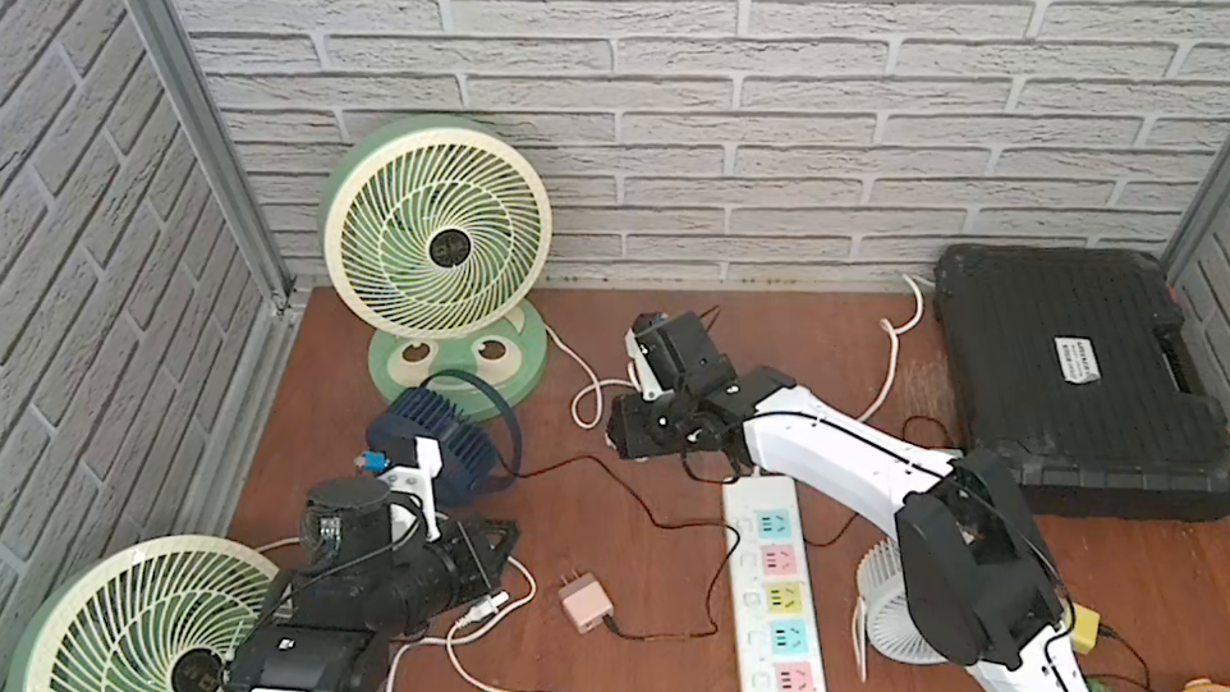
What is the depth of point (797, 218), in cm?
117.8
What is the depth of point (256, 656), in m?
0.577
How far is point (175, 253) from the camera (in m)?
1.031
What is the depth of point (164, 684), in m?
0.742
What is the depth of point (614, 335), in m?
1.188
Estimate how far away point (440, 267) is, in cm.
94.6
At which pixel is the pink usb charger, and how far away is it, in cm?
(584, 597), 92.6 cm
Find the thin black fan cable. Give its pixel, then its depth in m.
(559, 466), 1.020 m
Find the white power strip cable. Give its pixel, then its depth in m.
(903, 330), 1.189 m
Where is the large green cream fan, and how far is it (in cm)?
(120, 676), 72.2 cm
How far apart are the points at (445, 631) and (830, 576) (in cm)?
39.6
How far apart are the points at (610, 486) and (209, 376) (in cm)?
51.0
